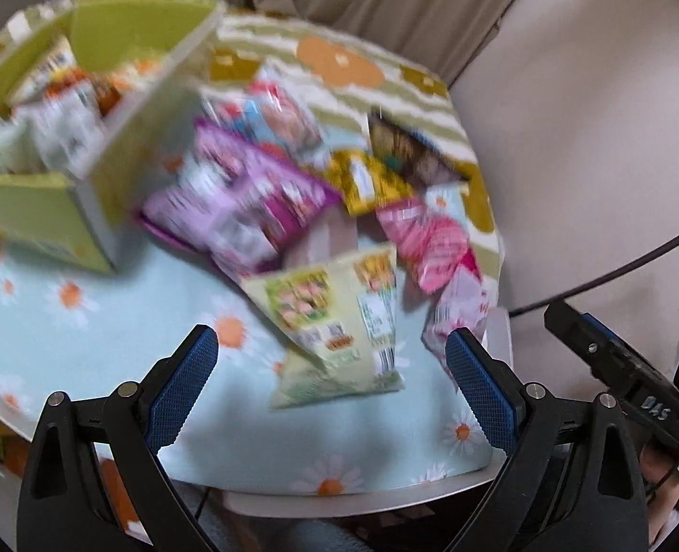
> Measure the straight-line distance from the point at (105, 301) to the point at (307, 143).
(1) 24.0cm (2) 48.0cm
1
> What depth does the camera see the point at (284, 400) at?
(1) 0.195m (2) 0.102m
1
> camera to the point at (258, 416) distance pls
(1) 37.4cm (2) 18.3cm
2
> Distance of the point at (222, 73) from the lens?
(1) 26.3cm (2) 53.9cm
2
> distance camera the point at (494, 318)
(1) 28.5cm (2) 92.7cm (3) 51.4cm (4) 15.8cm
1
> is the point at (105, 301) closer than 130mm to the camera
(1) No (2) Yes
1
